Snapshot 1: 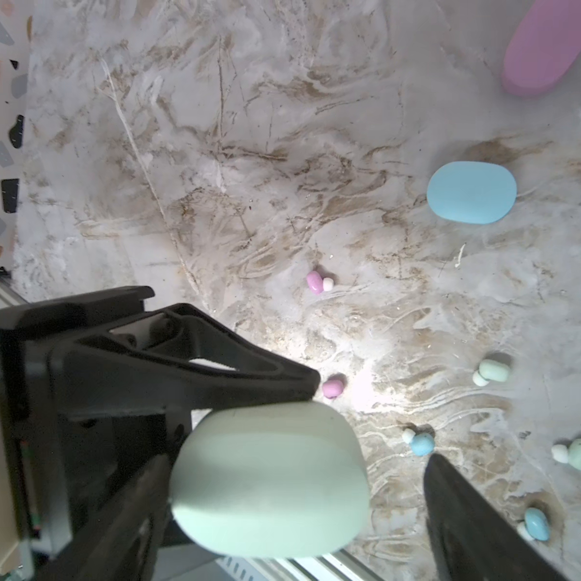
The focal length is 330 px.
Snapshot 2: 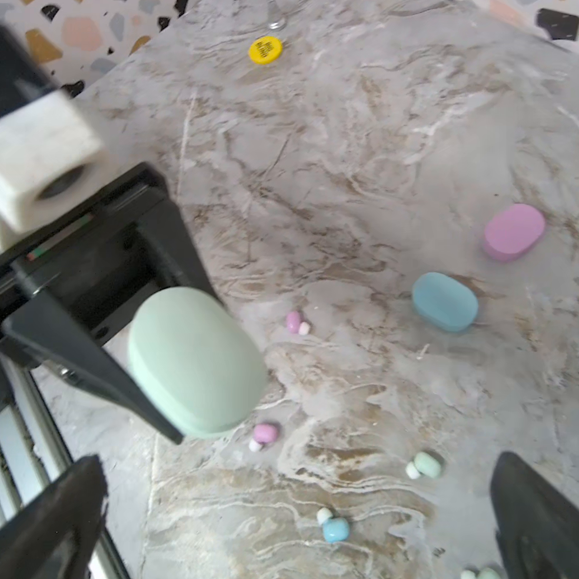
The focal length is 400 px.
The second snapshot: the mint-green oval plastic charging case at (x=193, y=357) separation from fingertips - 6.9 cm.
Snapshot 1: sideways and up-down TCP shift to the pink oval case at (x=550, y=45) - Right by 16.6 cm; up by 12.4 cm.
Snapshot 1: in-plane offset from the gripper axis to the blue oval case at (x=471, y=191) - Right by 13.0 cm; up by 3.9 cm.
